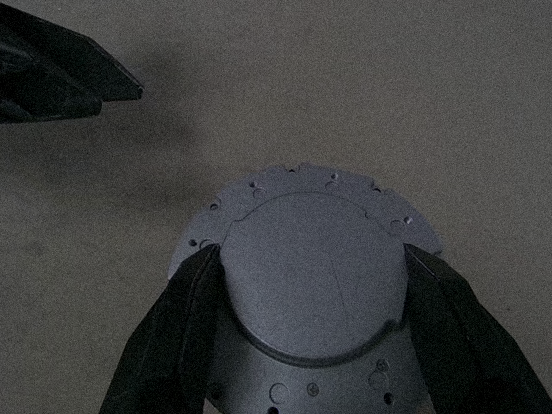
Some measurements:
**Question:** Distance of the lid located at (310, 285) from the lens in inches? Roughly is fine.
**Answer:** Roughly 4 in

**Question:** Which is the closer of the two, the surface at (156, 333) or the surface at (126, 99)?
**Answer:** The surface at (156, 333)

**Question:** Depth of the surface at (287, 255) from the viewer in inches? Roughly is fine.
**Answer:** Roughly 4 in

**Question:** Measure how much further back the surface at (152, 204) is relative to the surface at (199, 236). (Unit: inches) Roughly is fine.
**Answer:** Roughly 2 in

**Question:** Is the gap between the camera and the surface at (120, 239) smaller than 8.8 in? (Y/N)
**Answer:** Y

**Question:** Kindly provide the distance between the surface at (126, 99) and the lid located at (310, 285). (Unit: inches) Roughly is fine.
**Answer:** Roughly 4 in

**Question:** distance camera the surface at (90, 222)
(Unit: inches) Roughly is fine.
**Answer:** Roughly 6 in

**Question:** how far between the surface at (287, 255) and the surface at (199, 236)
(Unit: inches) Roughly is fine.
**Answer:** Roughly 1 in

